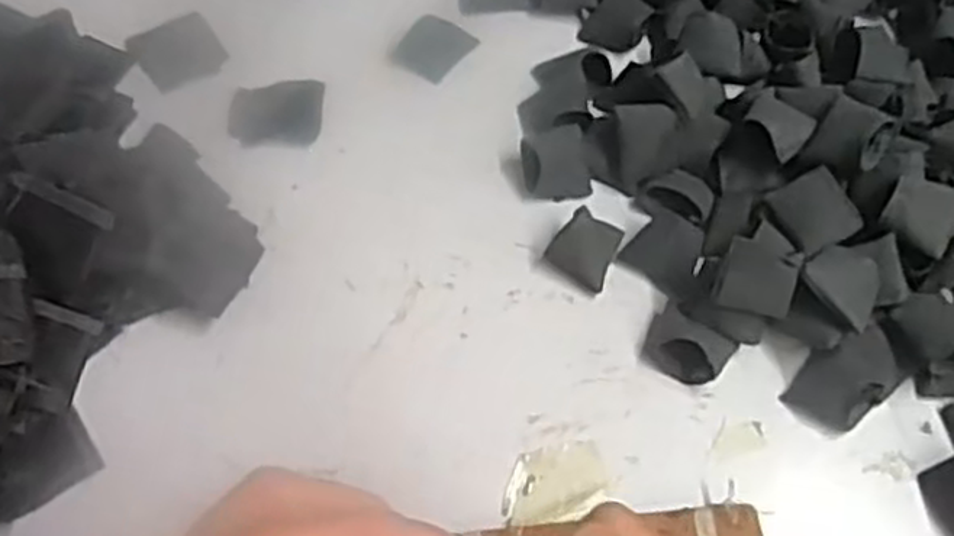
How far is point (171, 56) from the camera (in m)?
0.622
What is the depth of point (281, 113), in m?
0.598
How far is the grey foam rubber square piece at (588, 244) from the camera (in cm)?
55.1
